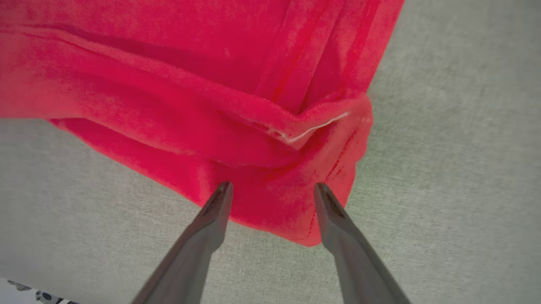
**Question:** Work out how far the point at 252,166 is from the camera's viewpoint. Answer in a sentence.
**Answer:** The scene depth at the point at 252,166 is 118 mm.

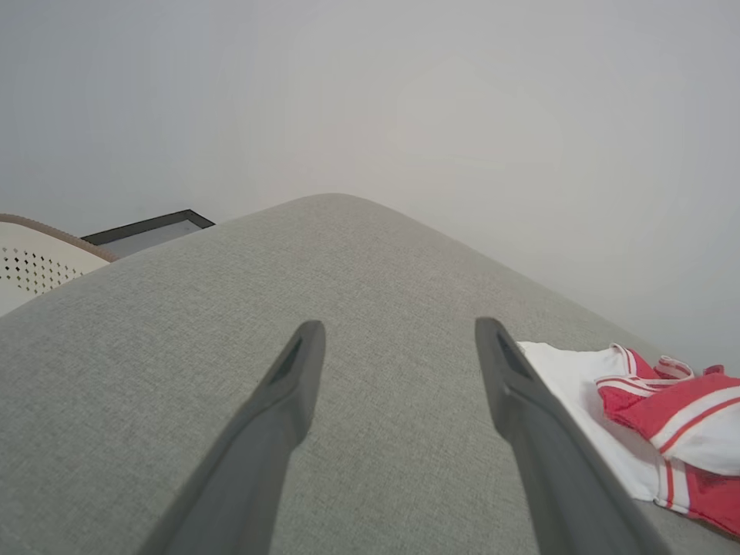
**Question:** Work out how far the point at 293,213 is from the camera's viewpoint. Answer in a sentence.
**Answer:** The scene depth at the point at 293,213 is 388 mm.

